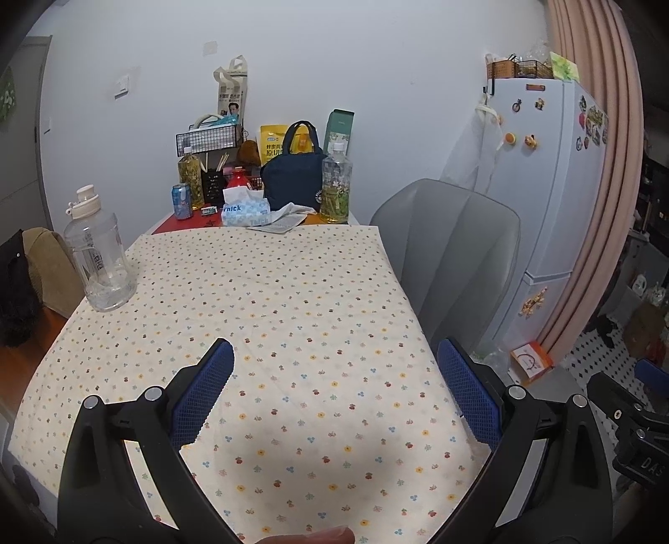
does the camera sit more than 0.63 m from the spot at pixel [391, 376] No
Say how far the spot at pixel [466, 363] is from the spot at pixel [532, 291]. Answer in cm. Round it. 115 cm
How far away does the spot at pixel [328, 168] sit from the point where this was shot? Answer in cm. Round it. 67 cm
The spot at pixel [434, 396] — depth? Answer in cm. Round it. 27 cm
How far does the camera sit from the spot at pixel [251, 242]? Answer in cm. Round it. 60 cm
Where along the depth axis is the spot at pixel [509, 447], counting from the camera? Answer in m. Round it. 0.04 m
